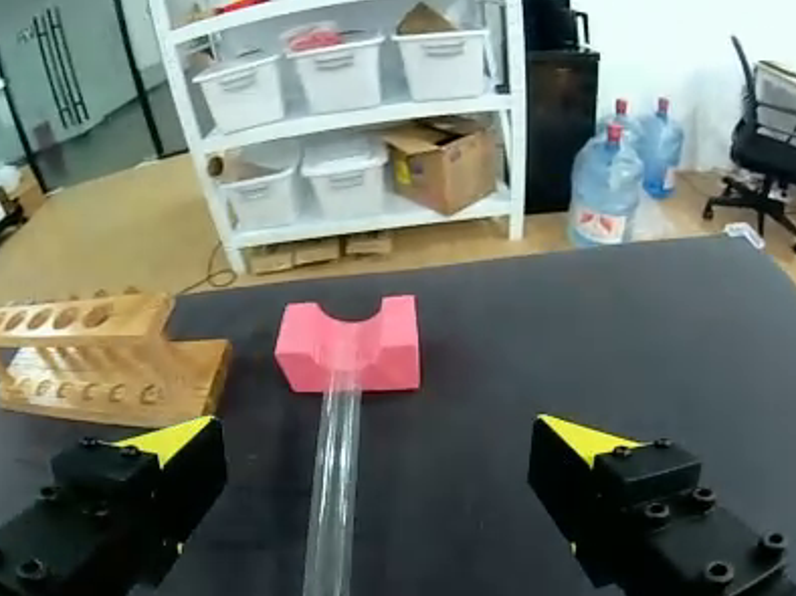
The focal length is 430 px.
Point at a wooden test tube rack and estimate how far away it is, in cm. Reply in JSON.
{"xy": [91, 358], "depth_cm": 27.1}
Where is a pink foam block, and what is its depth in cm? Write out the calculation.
Location: (374, 348)
Edges: (275, 351), (416, 341)
Size in the image = sqrt((416 - 275)^2 + (351 - 341)^2) = 141 px
True size: about 7.9 cm
Depth = focal length * true size / size in the image = 430 * 7.9 / 141 = 24.1 cm
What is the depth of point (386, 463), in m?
0.211
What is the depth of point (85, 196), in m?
2.817
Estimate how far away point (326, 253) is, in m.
1.670
